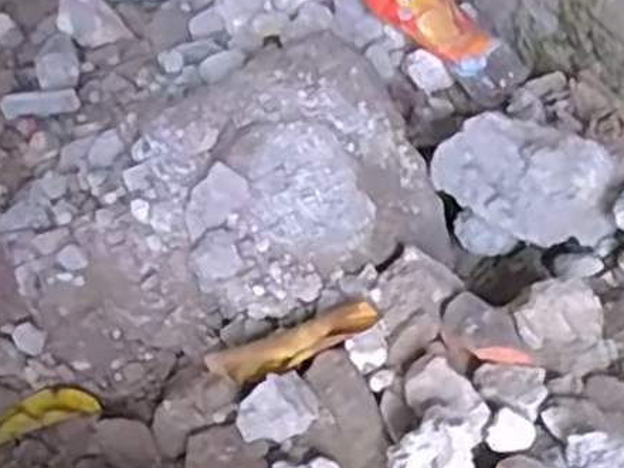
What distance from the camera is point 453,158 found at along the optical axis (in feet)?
2.216

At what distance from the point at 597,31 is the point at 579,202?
150 millimetres

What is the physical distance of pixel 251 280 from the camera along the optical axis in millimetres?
625

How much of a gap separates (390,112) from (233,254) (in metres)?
0.159

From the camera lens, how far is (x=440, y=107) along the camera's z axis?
31.00 inches

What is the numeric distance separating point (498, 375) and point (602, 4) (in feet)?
1.062

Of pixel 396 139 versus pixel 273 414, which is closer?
pixel 273 414

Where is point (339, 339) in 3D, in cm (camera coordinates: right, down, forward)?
(1.7, 6.6, 59.3)

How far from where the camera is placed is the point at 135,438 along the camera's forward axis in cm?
64.9

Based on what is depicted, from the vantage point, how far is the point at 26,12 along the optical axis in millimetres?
897

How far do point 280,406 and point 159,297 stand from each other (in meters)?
0.141

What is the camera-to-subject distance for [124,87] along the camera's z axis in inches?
31.09

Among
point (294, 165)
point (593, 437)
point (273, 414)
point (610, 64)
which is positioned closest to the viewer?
point (593, 437)

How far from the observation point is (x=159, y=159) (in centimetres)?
68.1

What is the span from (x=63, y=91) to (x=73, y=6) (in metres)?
0.123

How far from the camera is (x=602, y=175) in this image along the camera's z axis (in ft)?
2.279

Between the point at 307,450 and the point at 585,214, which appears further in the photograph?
the point at 585,214

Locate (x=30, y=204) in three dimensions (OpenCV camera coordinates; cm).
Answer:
(-21.1, -2.2, 71.1)

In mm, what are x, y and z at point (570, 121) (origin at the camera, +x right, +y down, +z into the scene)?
(204, -89, 749)

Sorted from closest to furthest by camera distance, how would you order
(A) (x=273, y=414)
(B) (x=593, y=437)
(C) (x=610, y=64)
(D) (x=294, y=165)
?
1. (B) (x=593, y=437)
2. (A) (x=273, y=414)
3. (D) (x=294, y=165)
4. (C) (x=610, y=64)

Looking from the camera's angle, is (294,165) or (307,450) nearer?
(307,450)

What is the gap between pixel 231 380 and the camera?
0.597 meters

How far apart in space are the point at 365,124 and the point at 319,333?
167 millimetres
